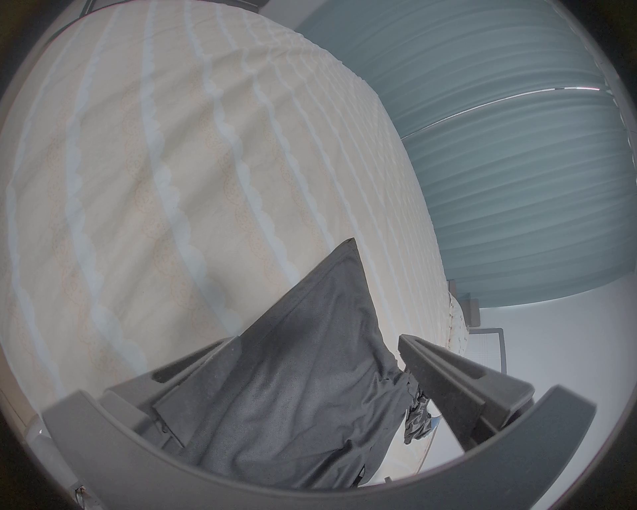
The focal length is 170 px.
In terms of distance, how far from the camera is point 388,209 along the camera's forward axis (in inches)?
16.05

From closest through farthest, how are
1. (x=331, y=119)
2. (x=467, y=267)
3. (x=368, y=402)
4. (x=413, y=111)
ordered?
(x=368, y=402) < (x=331, y=119) < (x=413, y=111) < (x=467, y=267)

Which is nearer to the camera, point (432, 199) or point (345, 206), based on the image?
point (345, 206)

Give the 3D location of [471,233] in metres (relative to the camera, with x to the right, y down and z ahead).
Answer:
(1.248, -0.175, 1.103)

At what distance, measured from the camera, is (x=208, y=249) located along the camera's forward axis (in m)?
0.123

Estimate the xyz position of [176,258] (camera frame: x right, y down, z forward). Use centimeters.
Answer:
(-10.4, 0.3, 10.4)

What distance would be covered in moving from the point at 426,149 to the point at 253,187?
1.453m

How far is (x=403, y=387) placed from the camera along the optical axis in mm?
299

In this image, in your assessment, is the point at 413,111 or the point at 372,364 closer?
the point at 372,364

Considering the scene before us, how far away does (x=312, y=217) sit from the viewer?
214 mm

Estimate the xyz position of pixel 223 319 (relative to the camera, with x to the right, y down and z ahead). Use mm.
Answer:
(-76, 52, 123)

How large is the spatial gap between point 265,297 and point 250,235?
59 mm

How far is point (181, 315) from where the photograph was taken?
0.330 ft

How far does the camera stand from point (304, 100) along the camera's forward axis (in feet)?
0.815

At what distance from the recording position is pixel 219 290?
0.410ft

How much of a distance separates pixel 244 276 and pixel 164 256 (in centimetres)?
6.6

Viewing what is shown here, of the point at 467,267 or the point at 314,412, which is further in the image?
the point at 467,267

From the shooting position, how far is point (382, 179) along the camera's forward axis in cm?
42.5

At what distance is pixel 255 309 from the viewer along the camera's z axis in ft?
0.473

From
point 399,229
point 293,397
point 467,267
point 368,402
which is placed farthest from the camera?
point 467,267

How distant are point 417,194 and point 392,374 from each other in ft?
2.755

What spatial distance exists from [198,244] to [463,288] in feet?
6.380

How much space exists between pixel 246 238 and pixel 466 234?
162.7cm
